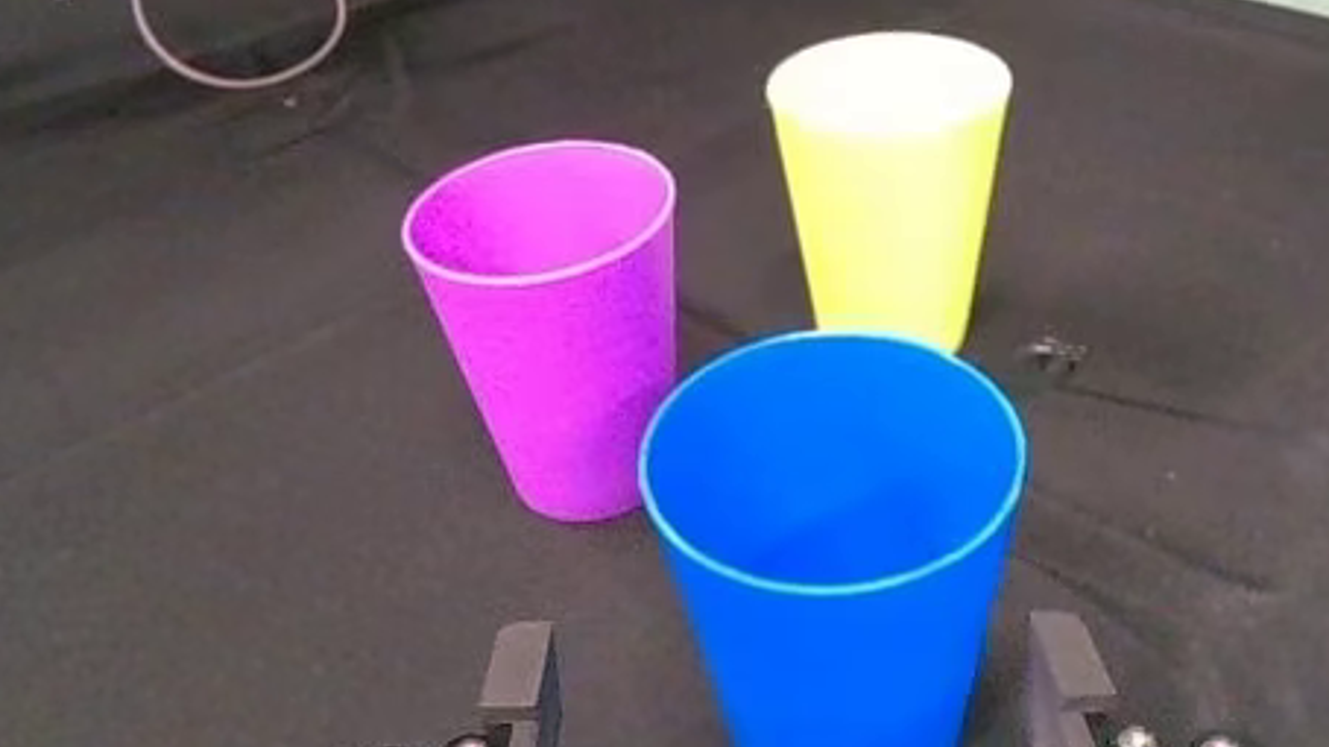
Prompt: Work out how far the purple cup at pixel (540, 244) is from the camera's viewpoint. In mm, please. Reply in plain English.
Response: In this image, the depth of the purple cup at pixel (540, 244) is roughly 301mm.

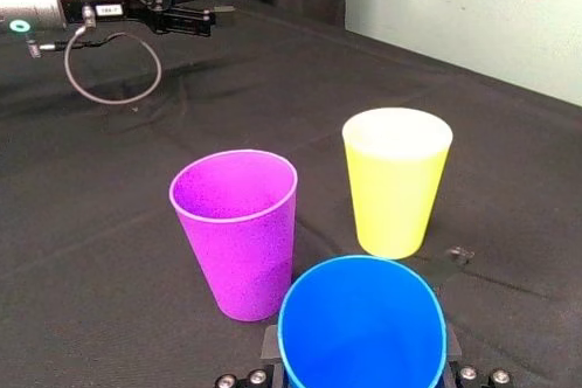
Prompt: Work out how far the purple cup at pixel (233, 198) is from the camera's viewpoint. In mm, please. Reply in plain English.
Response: In this image, the depth of the purple cup at pixel (233, 198) is roughly 265mm.

